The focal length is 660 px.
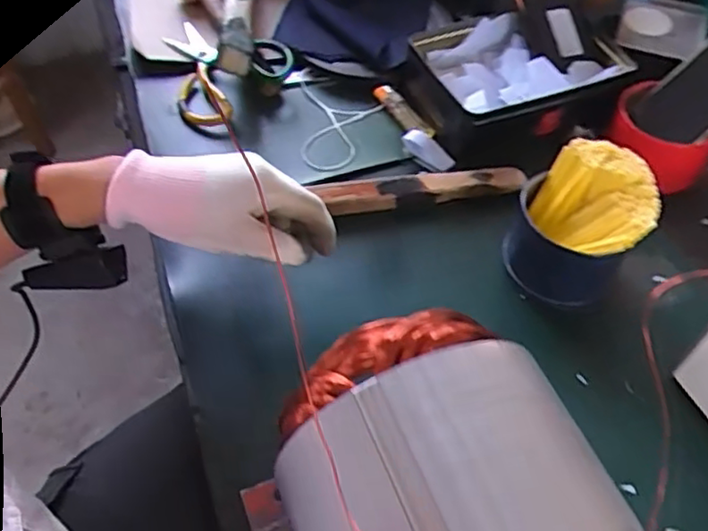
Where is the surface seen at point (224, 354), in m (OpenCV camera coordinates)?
(-0.113, 0.077, 0.572)

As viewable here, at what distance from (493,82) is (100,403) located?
3.419 ft

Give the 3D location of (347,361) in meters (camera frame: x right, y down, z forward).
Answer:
(-0.003, 0.049, 0.335)

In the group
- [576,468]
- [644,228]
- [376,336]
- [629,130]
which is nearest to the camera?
[576,468]

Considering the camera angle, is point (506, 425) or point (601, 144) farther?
point (601, 144)

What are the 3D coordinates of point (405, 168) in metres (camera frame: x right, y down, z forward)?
(0.053, -0.101, 0.681)

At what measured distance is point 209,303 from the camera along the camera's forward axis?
60.3 centimetres

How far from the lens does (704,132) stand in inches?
25.63

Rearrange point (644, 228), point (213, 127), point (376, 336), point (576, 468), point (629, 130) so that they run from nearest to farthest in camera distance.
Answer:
1. point (576, 468)
2. point (376, 336)
3. point (644, 228)
4. point (629, 130)
5. point (213, 127)

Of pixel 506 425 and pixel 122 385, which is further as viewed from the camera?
pixel 122 385

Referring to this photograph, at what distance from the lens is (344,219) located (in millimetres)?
635

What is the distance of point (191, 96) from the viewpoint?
74.3 cm

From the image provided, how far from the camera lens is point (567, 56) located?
0.730 meters

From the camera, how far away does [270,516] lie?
1.428 ft

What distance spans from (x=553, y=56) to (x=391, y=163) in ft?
0.755

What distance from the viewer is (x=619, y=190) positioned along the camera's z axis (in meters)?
0.540

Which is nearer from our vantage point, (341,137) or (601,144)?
(601,144)

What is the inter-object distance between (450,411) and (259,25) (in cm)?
76.9

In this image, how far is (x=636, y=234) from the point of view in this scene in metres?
0.518

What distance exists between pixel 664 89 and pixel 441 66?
23.5 cm

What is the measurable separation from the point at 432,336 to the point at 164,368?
116.3cm

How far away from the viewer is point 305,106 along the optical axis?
2.469ft

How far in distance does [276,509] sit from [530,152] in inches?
19.12
